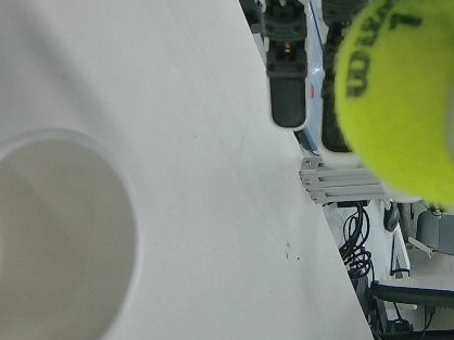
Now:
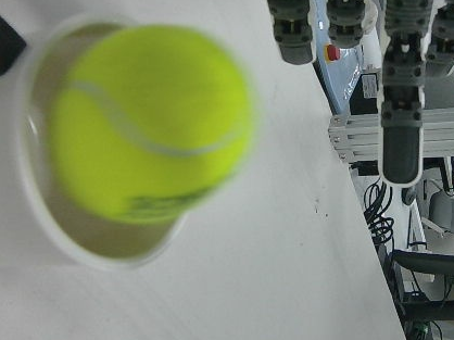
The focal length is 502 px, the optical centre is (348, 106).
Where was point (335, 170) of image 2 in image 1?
[307, 212]
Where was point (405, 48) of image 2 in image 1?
moved
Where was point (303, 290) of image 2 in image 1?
[273, 338]
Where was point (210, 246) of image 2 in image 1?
[171, 308]
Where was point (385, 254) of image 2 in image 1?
[364, 287]
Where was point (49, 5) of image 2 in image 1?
[1, 94]
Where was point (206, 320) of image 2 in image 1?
out of view
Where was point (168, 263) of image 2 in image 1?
[127, 332]
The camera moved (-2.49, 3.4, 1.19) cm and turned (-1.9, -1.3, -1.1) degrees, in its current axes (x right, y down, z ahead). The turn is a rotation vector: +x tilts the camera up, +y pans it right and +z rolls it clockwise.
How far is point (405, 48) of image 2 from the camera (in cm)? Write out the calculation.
Same point in image 1: it moved, so can't triangulate
Estimated depth ≈ 20.7 cm
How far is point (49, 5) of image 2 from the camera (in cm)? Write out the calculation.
Same point in image 1: (1, 94)
Lens distortion: small
Corrected for the turn = (1, 94) rotated by (1.9, 1.3, 1.1) degrees = (18, 71)
Disparity in y = 71 - 5 = 66 px
Pixels from centre = 71 - 106 = -35 px
Depth = (focal length · move down - pixels from centre · move ahead) / disparity = (502 · 3.4 - (-35) · 1.19) / 66 = (1706.8 - (-41.65)) / 66 = 1748.45 / 66 = 26.5 cm
